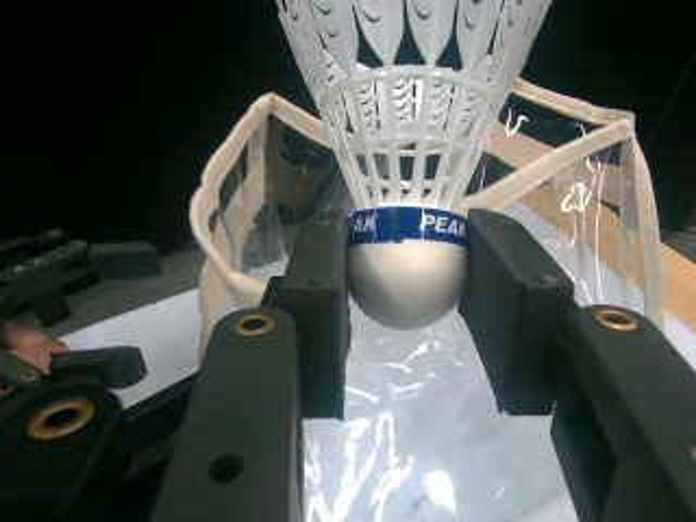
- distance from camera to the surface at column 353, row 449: 0.31 m.
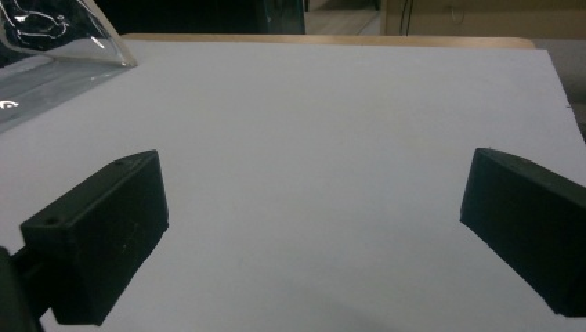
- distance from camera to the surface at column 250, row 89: 0.34 m.
